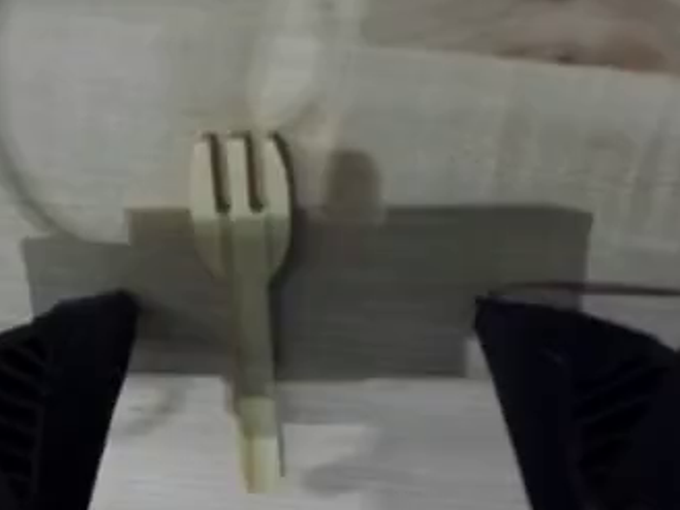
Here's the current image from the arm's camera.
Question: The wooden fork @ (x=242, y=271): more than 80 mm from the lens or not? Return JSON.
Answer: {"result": true}

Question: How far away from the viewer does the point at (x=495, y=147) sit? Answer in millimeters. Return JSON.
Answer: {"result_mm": 188}

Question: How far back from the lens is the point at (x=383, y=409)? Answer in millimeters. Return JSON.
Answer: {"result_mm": 224}

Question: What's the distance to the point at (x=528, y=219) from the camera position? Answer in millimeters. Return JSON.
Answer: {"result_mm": 197}

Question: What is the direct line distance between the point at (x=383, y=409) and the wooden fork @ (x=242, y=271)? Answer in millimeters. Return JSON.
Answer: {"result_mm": 63}

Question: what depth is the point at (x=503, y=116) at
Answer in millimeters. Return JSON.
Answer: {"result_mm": 184}

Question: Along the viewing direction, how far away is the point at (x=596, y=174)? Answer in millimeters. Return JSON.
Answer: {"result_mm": 192}

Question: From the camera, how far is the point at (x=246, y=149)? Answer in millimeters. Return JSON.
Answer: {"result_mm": 184}

